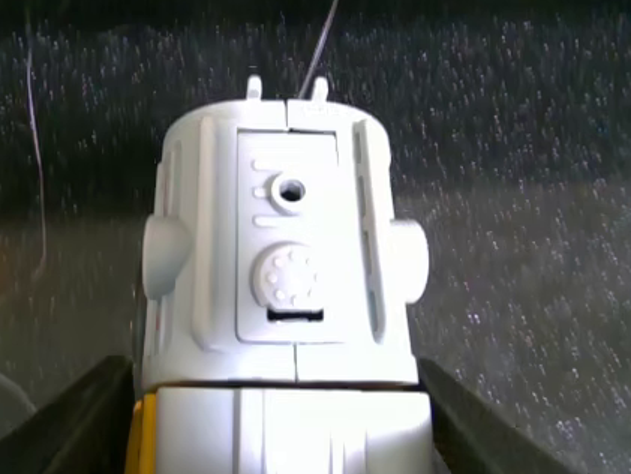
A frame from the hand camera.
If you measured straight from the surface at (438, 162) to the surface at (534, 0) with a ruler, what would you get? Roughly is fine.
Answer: 9 centimeters
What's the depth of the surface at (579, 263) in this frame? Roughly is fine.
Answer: 17 centimeters
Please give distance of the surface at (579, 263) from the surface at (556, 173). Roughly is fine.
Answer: 3 centimeters
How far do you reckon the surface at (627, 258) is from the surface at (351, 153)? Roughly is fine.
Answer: 13 centimeters
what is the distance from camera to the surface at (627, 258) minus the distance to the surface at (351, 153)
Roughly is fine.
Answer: 8 centimeters
